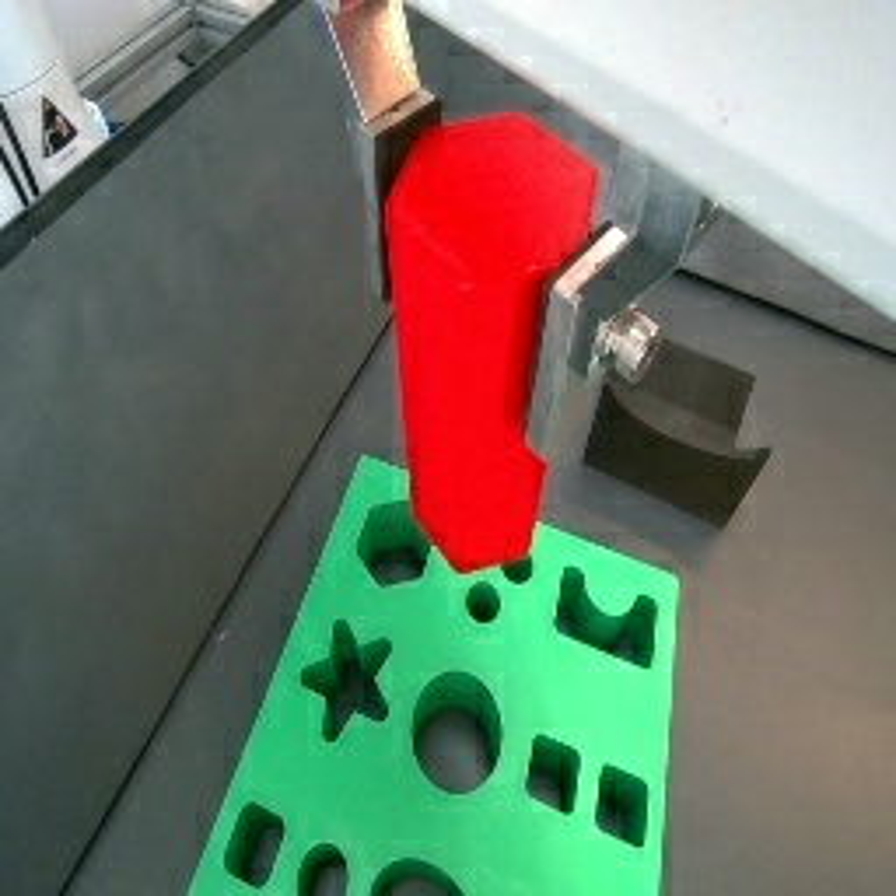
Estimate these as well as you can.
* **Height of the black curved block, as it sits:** 6.5 cm
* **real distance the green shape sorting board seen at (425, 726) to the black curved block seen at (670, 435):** 23.9 cm
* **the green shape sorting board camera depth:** 36.2 cm
